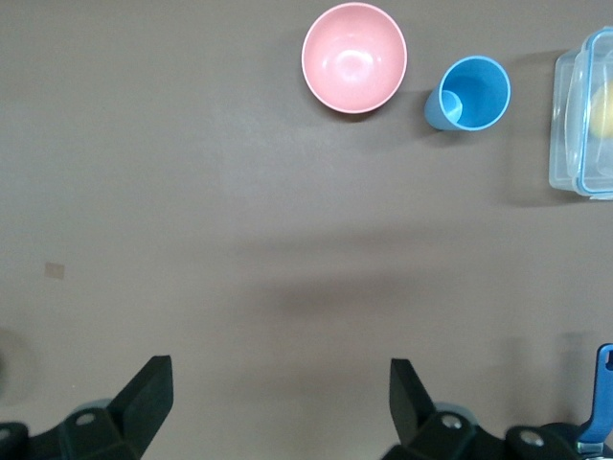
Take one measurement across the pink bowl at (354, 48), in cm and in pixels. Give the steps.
Actual size ≈ 13.5 cm
Edges: (302, 57), (406, 57)
Size in pixels = 406 - 302 = 104 px
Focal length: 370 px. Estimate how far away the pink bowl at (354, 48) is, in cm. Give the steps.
Depth = focal length × actual size / size in pixels = 370 × 13.5 / 104 = 48.0 cm
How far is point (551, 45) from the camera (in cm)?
51.9
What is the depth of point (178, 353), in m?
0.587
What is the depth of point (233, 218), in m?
0.557
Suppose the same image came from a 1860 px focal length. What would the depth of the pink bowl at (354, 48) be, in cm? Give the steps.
Depth = focal length × actual size / size in pixels = 1860 × 13.5 / 104 = 241.4 cm
